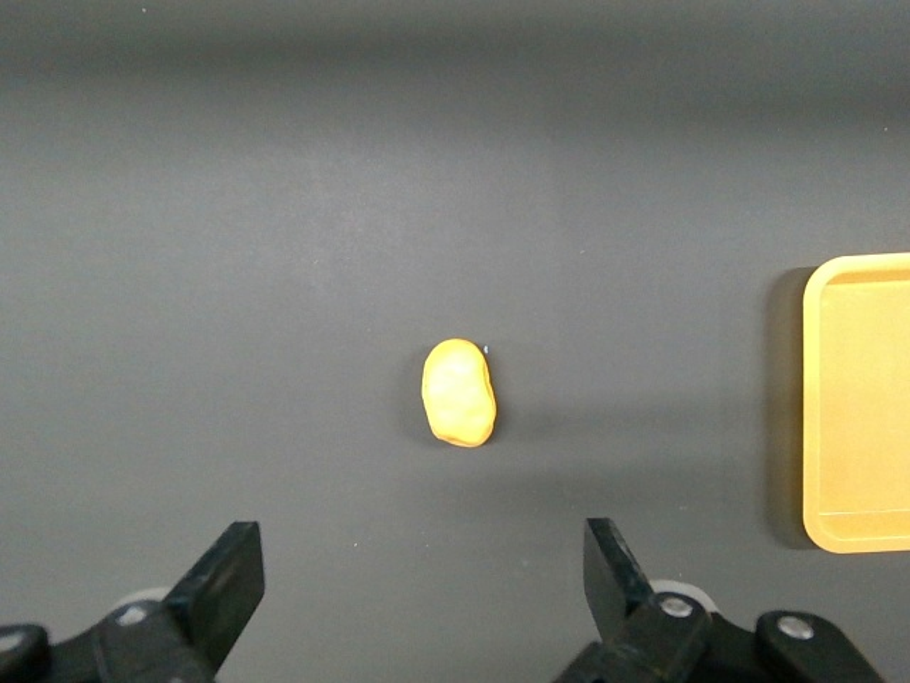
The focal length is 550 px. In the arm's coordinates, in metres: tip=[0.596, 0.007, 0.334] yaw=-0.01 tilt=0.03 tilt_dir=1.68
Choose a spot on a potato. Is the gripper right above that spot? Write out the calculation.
Potato: pixel (459, 401)
Where the gripper would land: (448, 403)
Gap right in the picture ≈ 0.010 m
Gap up in the picture ≈ 0.001 m
Picture right, in the arm's axes = (cos(yaw), sin(yaw)) = (cos(-0.01), sin(-0.01)) = (1.000, -0.010)
Picture up, in the arm's axes = (-sin(yaw), cos(yaw)) = (0.010, 1.000)
Move = gap right × picture right + gap up × picture up = 0.010 × (1.000, -0.010) + 0.001 × (0.010, 1.000) = (0.010, 0.001) m
Goal = tip + move = (0.596, 0.007) + (0.010, 0.001) = (0.606, 0.008) m
Distance to move = √(0.010² + 0.001²) = 0.010 m
Lined up (within 0.02 m)? 0.010 < 0.02, so yes
